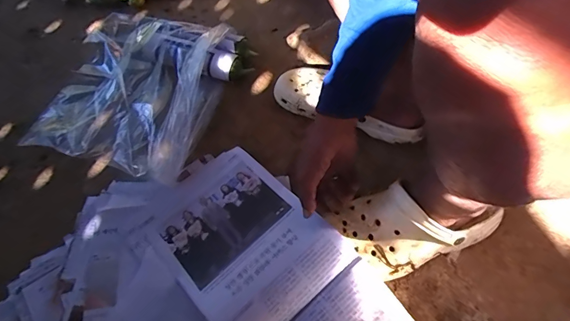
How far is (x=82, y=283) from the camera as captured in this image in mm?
507

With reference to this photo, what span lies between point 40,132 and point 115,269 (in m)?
0.31

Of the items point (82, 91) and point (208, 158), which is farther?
point (82, 91)

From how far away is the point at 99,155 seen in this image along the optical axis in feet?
2.03

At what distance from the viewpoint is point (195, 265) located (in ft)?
1.70

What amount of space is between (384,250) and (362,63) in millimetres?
245

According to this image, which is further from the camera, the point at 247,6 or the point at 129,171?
the point at 247,6

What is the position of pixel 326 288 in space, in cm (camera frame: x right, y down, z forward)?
(5.2, 16.3, 48.6)

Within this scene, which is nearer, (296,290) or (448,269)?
(296,290)

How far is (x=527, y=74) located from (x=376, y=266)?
388 mm

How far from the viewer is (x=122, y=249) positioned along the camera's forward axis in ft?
1.74

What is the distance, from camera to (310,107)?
63.2 cm

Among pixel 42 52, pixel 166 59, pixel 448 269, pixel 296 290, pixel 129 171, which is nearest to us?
pixel 296 290

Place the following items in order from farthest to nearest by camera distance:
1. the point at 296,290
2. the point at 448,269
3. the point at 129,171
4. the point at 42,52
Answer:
the point at 42,52, the point at 129,171, the point at 448,269, the point at 296,290

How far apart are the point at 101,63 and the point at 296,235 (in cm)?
55.1

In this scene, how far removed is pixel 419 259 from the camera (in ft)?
1.65

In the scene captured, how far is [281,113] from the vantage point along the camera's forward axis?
683 millimetres

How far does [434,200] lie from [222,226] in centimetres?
29.3

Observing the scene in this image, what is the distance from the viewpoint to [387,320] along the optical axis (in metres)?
0.47

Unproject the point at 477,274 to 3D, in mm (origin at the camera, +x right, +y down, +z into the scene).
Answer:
(259, 154, 521)

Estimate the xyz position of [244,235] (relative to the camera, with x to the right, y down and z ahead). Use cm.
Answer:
(-5.9, 10.6, 53.2)

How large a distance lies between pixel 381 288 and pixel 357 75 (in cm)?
27.2

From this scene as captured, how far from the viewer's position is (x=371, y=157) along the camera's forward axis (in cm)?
71.0
